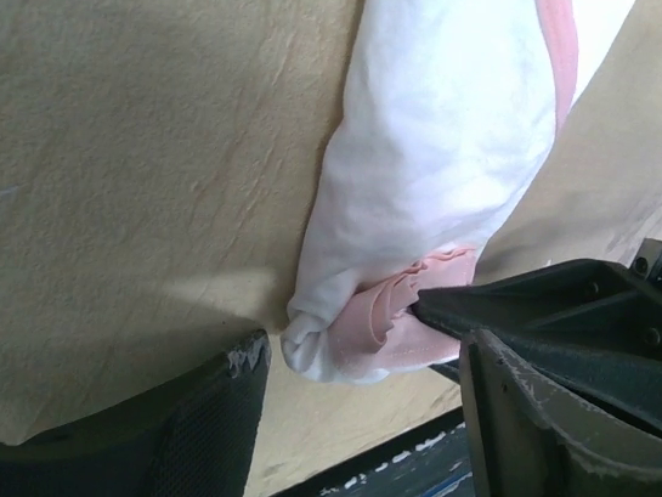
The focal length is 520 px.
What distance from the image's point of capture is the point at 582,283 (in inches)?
7.18

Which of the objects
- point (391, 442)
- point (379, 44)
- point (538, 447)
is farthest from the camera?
point (391, 442)

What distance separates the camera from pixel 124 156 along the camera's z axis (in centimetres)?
10.1

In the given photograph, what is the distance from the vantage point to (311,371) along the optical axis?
0.513 feet

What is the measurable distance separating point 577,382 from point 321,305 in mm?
75

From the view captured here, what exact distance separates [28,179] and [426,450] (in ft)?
0.83

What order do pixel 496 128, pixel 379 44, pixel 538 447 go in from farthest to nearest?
pixel 496 128 > pixel 379 44 > pixel 538 447

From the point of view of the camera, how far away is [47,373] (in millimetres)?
118

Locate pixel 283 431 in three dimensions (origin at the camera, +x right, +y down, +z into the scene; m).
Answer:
(-0.016, 0.065, 0.189)

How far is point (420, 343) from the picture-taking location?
0.15 meters

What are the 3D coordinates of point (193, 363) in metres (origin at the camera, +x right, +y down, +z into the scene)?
(-0.035, 0.030, 0.142)

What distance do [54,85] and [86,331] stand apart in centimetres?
5.3

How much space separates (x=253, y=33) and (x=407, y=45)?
3.3 centimetres

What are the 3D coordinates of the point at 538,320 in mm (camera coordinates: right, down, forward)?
(65, 23, 157)

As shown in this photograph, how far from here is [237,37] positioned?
10.0 cm

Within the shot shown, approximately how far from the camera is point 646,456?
6.0cm

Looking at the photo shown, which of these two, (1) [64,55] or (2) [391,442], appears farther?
(2) [391,442]

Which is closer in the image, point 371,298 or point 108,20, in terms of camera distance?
point 108,20

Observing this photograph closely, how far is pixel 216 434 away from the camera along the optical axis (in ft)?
0.35

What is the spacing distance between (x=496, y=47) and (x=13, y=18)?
9.7cm

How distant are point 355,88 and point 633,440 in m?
0.09

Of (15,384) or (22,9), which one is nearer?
(22,9)

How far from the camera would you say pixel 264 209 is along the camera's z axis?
127 millimetres
